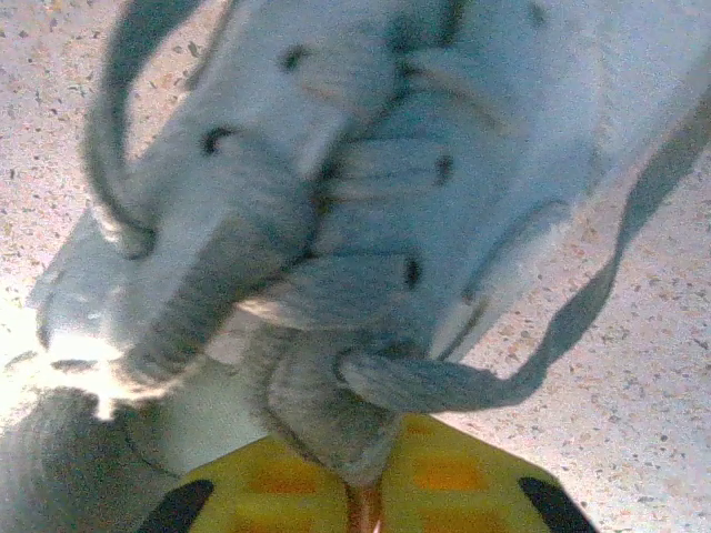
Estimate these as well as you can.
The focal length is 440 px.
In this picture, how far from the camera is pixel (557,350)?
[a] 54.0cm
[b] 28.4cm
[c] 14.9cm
[c] 14.9cm
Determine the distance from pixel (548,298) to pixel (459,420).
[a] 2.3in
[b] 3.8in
[a] 2.3in
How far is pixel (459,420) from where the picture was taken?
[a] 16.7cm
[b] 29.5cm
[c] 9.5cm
[a] 16.7cm
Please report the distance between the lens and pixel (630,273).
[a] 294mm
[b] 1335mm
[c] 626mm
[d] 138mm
[d] 138mm
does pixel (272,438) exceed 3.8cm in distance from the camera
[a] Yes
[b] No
[a] Yes
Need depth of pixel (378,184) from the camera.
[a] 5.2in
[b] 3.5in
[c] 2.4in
[c] 2.4in
